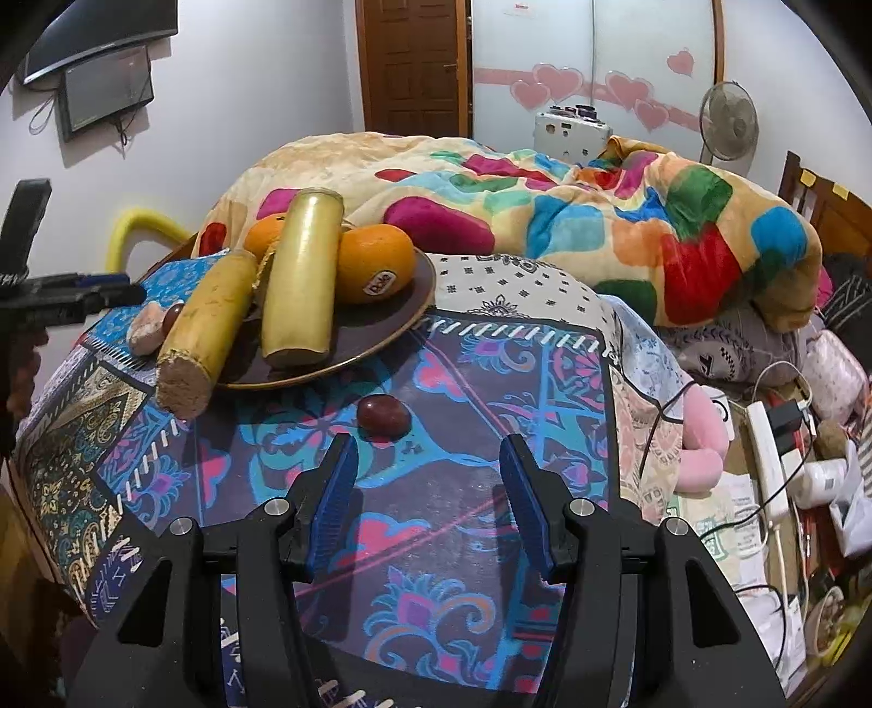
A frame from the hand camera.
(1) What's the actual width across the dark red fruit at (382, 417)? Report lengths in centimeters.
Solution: About 2.5 cm, judging by the image.
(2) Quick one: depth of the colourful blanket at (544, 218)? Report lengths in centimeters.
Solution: Estimated at 44.6 cm.
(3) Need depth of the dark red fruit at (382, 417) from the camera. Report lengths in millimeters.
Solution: It's roughly 150 mm from the lens.
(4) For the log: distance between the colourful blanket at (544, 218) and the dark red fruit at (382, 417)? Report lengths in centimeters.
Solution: 42.6 cm
